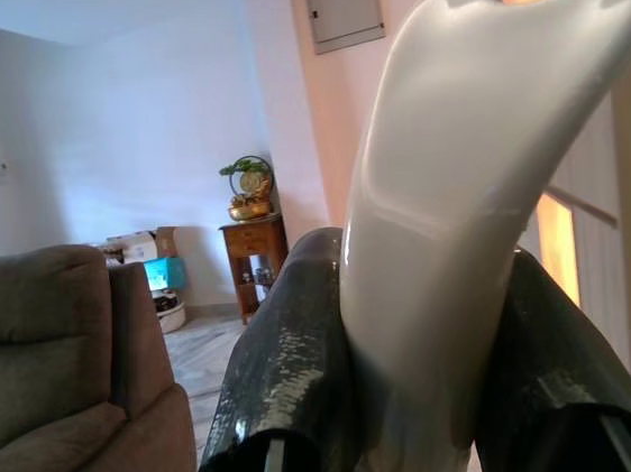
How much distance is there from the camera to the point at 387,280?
0.189 feet

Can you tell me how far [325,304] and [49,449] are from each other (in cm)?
116.6

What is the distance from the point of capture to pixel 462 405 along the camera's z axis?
0.207 feet

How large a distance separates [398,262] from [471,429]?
0.096 ft

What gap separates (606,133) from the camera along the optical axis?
0.975 meters

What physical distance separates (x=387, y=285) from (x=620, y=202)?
0.977 m

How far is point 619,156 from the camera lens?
83.0 centimetres

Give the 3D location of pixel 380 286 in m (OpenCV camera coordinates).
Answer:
(0.008, 0.006, 0.058)

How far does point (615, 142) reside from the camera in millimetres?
835

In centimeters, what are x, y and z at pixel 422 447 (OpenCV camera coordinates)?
(1.5, 3.1, 6.5)

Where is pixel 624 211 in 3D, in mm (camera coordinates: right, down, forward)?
(583, -47, 847)

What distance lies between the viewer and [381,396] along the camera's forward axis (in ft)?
0.206

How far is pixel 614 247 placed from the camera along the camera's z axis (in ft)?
3.086

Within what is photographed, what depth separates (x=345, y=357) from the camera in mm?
60

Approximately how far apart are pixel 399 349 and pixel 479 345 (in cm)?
1.1

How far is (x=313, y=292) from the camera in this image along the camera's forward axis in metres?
0.064
